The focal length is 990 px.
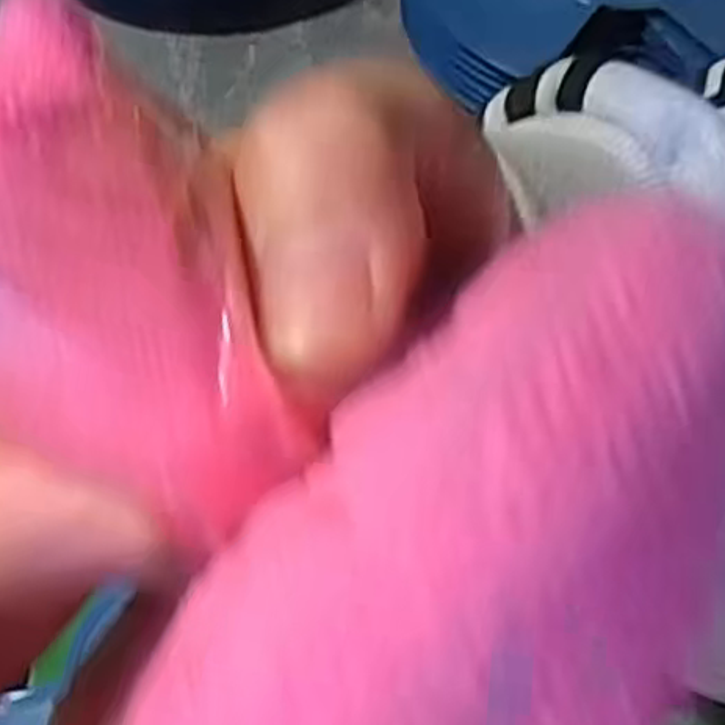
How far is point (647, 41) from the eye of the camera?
30.93 inches

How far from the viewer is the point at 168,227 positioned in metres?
0.097

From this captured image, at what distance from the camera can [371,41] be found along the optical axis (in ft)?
2.780

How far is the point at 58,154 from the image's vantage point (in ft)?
0.302

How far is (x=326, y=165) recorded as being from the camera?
10.6 centimetres

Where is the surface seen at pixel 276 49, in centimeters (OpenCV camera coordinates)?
(-7.4, -25.8, 80.7)

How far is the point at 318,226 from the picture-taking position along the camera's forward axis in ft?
0.344

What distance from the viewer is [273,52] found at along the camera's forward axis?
31.51 inches

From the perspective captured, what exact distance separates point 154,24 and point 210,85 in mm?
82

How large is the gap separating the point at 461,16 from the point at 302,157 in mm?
677

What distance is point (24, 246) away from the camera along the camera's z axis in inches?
3.51

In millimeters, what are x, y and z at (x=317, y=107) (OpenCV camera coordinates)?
(-5, -28, 108)

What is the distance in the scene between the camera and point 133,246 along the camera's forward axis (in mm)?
94

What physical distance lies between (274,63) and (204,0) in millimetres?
80

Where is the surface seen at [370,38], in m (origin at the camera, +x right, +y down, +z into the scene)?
(0.003, -0.278, 0.845)
